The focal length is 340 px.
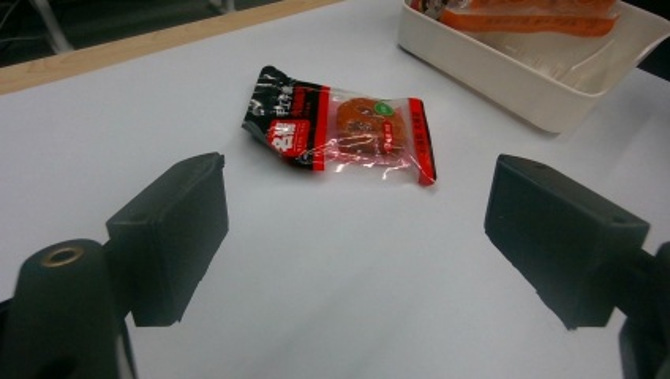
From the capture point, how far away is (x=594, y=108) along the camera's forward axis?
0.39m

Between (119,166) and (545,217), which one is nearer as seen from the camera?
(545,217)

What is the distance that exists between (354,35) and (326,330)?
1.156 ft

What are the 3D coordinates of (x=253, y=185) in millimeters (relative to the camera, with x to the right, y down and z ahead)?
(-59, -3, 250)

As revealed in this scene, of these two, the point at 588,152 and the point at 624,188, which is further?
the point at 588,152

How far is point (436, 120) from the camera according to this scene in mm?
331

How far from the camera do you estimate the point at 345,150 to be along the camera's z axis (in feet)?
0.88

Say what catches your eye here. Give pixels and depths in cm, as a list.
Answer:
- packet (343,131): 27.5 cm
- white tray (512,75): 32.2 cm

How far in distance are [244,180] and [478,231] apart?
0.17 m

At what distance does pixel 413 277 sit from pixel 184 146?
0.641 feet

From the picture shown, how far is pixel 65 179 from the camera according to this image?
0.23 metres

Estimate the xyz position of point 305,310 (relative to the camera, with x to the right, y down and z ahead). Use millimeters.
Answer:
(-17, 69, 196)

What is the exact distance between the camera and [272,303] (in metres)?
0.20

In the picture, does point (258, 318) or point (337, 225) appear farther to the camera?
point (337, 225)

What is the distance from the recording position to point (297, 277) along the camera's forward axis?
20.9 centimetres

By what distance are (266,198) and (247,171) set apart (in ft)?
0.10

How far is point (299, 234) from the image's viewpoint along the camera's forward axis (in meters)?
0.23

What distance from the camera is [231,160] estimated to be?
0.861 ft
